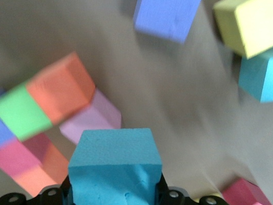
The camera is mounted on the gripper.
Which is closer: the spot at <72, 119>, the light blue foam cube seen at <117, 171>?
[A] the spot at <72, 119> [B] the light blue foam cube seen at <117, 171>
B
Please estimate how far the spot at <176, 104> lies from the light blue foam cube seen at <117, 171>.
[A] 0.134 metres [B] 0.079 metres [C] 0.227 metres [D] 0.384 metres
C
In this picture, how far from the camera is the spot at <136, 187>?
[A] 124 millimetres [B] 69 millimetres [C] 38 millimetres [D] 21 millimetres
A
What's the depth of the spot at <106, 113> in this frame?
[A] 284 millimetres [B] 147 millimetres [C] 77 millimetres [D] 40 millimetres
A
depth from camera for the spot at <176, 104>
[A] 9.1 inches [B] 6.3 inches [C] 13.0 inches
C
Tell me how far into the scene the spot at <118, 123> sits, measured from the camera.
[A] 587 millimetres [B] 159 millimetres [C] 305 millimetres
C
